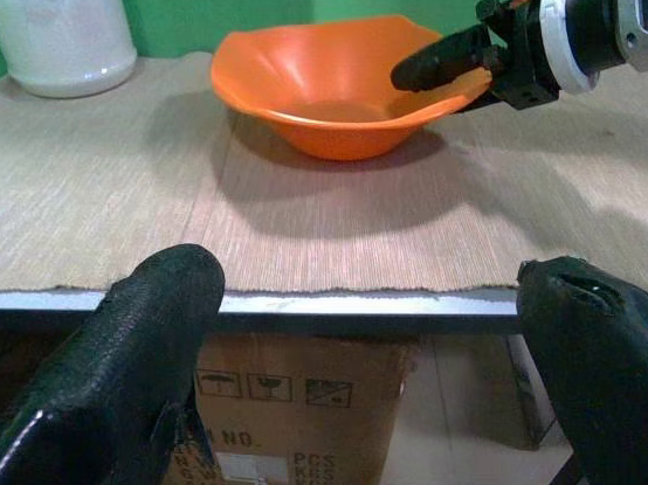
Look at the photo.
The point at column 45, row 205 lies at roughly 30 centimetres from the camera.
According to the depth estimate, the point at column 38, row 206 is 30 centimetres from the camera.
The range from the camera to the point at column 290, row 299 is 24 centimetres.
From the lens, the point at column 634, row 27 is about 22 centimetres away.
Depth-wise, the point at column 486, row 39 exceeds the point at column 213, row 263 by 17 centimetres.
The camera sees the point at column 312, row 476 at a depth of 69 centimetres.
